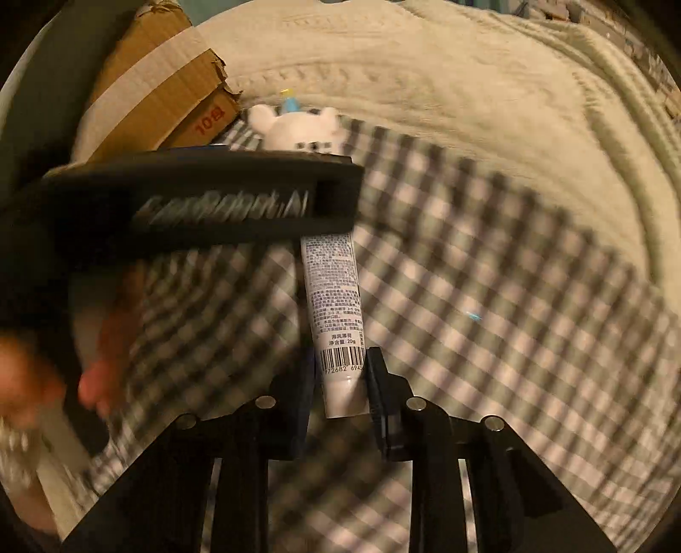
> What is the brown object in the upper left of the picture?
A cardboard box
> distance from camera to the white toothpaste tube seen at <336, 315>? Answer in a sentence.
In this image, the depth of the white toothpaste tube seen at <336, 315> is roughly 114 mm.
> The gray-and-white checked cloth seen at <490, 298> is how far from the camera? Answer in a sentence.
The gray-and-white checked cloth seen at <490, 298> sits 129 mm from the camera.
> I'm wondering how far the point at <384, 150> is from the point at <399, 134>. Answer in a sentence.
The straight-line distance between the point at <399, 134> and the point at <384, 150> is 14 mm.
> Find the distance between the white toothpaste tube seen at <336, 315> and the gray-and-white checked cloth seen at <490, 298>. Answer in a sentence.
In the real scene, the white toothpaste tube seen at <336, 315> and the gray-and-white checked cloth seen at <490, 298> are separated by 86 mm, point to point.
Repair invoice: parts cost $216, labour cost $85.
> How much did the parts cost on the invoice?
The parts cost $216.
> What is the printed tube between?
The black gripper's two jaws
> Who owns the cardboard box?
The photo doesn't show who owns the cardboard box, so I can't tell.
